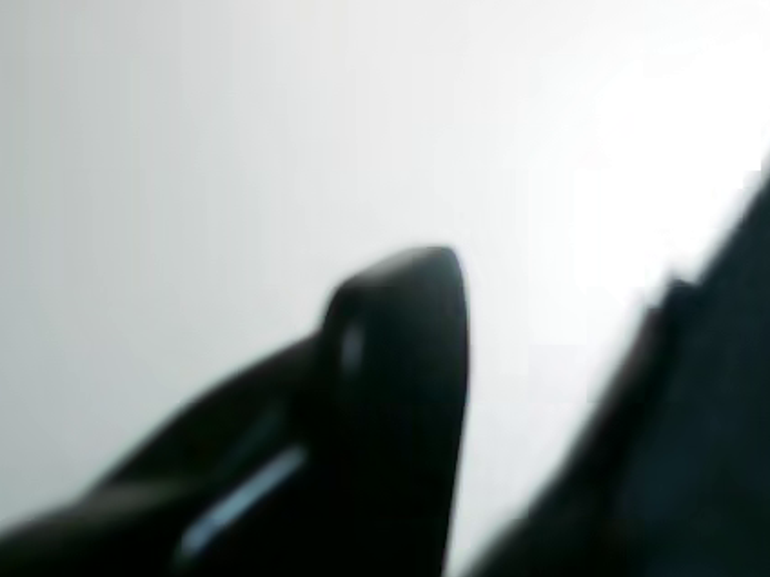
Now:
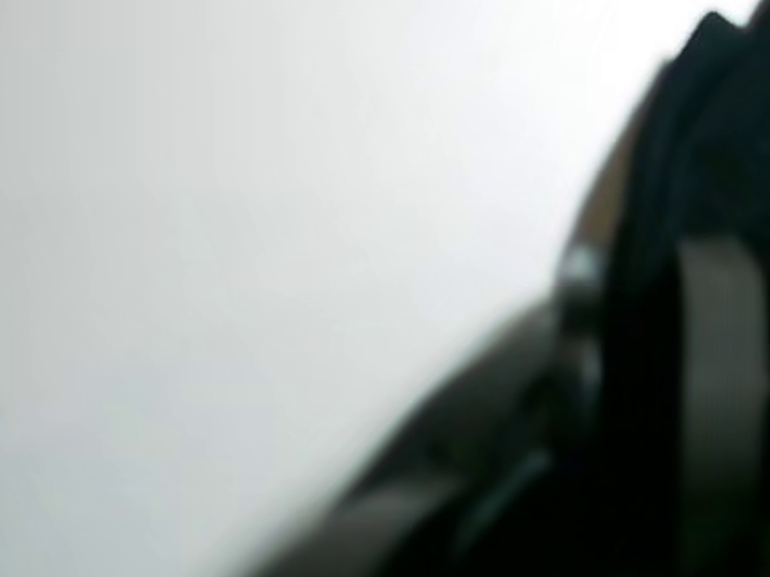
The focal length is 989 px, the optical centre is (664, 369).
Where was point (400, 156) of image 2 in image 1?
[501, 403]
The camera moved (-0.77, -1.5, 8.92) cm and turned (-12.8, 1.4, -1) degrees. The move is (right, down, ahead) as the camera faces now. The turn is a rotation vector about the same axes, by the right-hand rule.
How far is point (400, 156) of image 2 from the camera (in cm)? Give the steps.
Match in image 1: (501, 403)
Lens distortion: small
With the camera's turn undone = (501, 403) rotated by (12.8, -1.4, 1) degrees = (474, 176)
Shift in x = 474 - 400 = 74 px
Pixels from centre = 474 - 664 = -190 px
Depth = (focal length * move right - pixels from centre * move ahead) / shift = (989 * (-0.77) - (-190) * 8.92) / 74 = (-761.53 - (-1694.8)) / 74 = 933.27 / 74 = 12.6 cm
